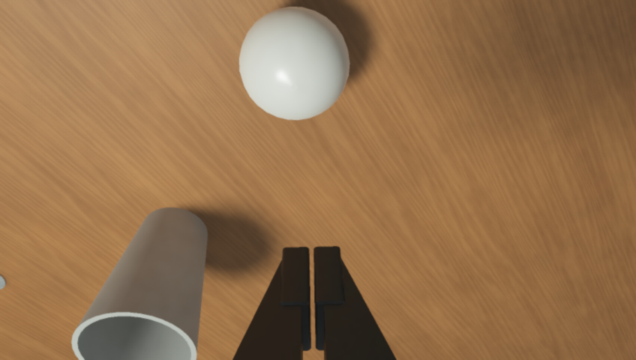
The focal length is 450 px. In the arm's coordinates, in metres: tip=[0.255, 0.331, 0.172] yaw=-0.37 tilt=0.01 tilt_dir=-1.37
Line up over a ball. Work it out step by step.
Ball: at (294, 63)
Spot straight below the gripper: (306, 89)
Error right in the picture ≈ -0.006 m
Error up in the picture ≈ 0.012 m
Picture right, in the arm's axes = (cos(yaw), sin(yaw)) = (cos(-0.37), sin(-0.37)) = (0.932, -0.362)
Picture up, in the arm's axes = (-sin(yaw), cos(yaw)) = (0.362, 0.932)
Move = error right · picture right + error up · picture up = -0.006 · (0.932, -0.362) + 0.012 · (0.362, 0.932) = (-0.001, 0.013) m
New position = tip + move = (0.255, 0.331) + (-0.001, 0.013) = (0.254, 0.344) m
Length of the move = √((-0.001)² + 0.013²) = 0.013 m
Lined up to begin with (within 0.02 m)? 0.013 < 0.02, so yes
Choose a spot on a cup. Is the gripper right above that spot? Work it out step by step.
Cup: at (150, 292)
Spot straight below the gripper: (306, 89)
Error right in the picture ≈ -0.089 m
Error up in the picture ≈ -0.106 m
Picture right, in the arm's axes = (cos(yaw), sin(yaw)) = (cos(-0.37), sin(-0.37)) = (0.932, -0.362)
Picture up, in the arm's axes = (-sin(yaw), cos(yaw)) = (0.362, 0.932)
Move = error right · picture right + error up · picture up = -0.089 · (0.932, -0.362) + (-0.106) · (0.362, 0.932) = (-0.121, -0.067) m
New position = tip + move = (0.255, 0.331) + (-0.121, -0.067) = (0.134, 0.264) m
Length of the move = √((-0.121)² + (-0.067)²) = 0.138 m
Lined up (within 0.02 m)? 0.138 ≥ 0.02, so no
